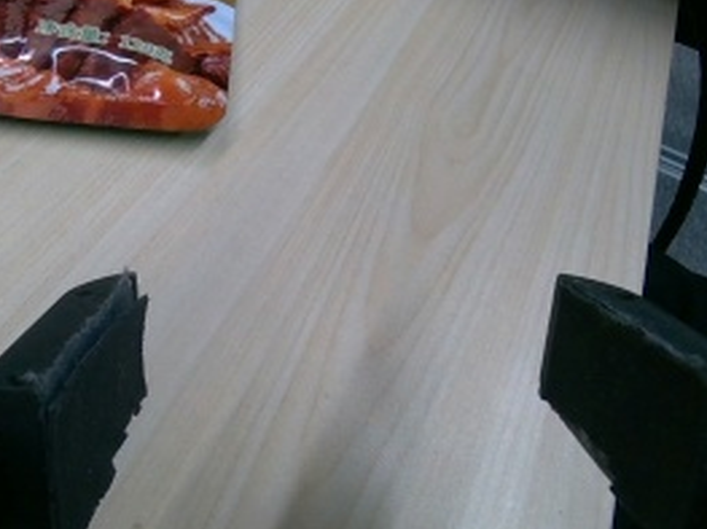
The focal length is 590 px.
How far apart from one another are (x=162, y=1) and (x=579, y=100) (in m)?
0.163

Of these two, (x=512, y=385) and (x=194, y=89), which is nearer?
(x=512, y=385)

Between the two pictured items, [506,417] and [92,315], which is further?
[506,417]

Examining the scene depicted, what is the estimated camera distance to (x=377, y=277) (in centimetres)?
16.9

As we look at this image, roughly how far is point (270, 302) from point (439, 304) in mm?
48

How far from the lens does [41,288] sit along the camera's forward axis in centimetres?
14.1

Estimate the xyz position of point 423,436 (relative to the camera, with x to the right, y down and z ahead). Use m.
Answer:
(0.017, 0.042, 0.145)

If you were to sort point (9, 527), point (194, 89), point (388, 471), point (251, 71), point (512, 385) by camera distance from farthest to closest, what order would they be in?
point (251, 71)
point (194, 89)
point (512, 385)
point (388, 471)
point (9, 527)

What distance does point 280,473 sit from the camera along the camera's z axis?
0.430 ft

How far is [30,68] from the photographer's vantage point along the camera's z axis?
0.169 m

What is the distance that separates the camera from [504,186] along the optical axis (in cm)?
20.3

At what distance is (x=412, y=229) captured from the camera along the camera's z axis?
0.182 metres

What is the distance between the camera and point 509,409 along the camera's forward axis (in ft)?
0.510

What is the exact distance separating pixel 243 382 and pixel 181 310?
0.083 feet

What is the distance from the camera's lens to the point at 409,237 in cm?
18.0

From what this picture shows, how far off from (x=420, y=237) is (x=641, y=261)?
0.075m

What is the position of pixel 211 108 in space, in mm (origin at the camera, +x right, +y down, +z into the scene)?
(-45, -49, 179)

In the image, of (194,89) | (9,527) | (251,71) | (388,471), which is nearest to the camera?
(9,527)

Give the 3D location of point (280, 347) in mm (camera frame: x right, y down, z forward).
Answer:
(-19, 21, 149)

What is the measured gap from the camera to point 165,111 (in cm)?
17.4

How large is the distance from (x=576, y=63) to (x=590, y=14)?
43 millimetres

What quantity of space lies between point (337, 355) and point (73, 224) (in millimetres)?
80
